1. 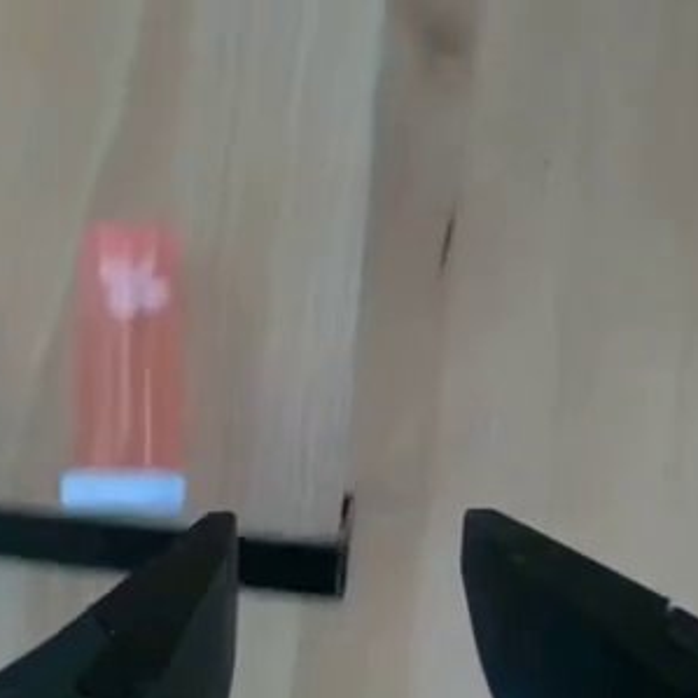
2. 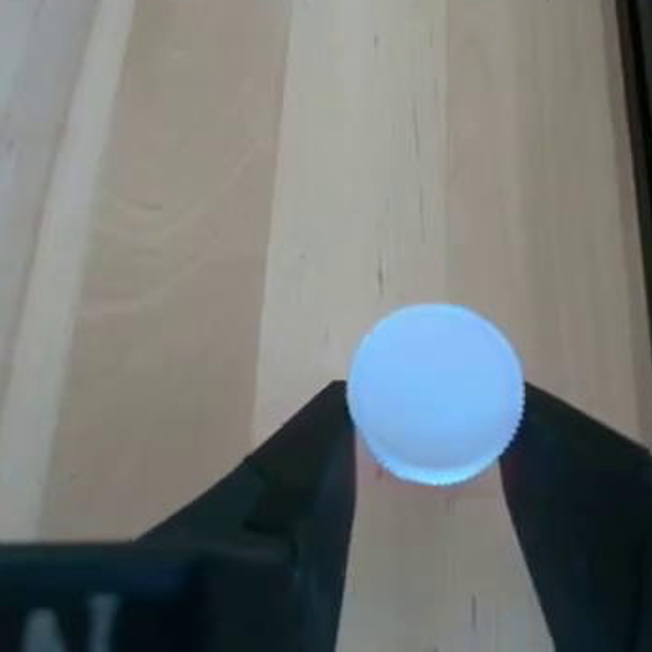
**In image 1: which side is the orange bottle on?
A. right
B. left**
B. left

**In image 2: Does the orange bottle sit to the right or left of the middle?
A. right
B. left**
A. right

